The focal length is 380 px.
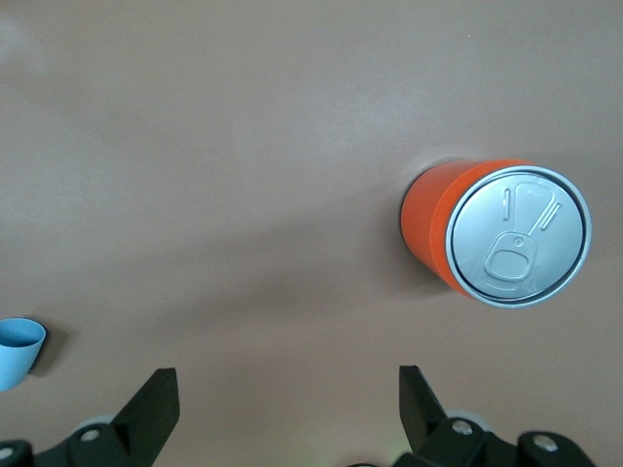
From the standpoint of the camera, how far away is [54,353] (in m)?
0.69

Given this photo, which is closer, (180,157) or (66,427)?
(180,157)

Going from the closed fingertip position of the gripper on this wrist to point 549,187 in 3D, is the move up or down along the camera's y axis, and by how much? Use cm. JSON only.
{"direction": "up", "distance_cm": 11.2}

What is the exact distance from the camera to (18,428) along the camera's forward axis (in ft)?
2.36

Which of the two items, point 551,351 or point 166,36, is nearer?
point 166,36

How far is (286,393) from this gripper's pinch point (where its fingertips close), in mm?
578

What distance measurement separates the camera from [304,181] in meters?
0.62

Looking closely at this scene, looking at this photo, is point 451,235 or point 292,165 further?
point 292,165

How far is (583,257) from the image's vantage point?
1.395ft

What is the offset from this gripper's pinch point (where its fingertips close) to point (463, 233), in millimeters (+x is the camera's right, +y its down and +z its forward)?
(179, -62, 258)

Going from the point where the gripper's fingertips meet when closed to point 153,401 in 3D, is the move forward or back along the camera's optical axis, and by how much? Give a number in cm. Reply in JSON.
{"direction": "back", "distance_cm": 3.7}

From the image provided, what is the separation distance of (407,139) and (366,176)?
0.09 metres

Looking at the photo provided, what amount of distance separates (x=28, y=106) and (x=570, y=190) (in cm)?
78.8

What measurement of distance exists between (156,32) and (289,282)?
452 mm

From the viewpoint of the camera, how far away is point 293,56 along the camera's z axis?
0.58 m

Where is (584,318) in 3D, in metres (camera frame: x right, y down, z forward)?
(0.471, 0.146, 0.649)

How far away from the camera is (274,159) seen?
612mm

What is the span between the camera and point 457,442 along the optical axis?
0.10 meters

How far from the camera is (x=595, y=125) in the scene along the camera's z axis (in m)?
0.59

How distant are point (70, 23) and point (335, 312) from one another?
630 millimetres

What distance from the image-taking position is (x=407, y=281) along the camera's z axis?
646 millimetres

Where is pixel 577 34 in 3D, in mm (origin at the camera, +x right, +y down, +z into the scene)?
(399, -304, 566)

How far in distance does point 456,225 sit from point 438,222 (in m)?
0.03

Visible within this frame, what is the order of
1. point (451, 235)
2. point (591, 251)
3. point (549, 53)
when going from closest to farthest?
1. point (451, 235)
2. point (549, 53)
3. point (591, 251)

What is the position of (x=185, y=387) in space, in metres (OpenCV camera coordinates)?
(-0.238, 0.283, 0.694)

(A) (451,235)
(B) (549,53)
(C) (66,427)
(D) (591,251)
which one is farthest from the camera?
(C) (66,427)

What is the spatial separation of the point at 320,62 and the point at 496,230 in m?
0.36
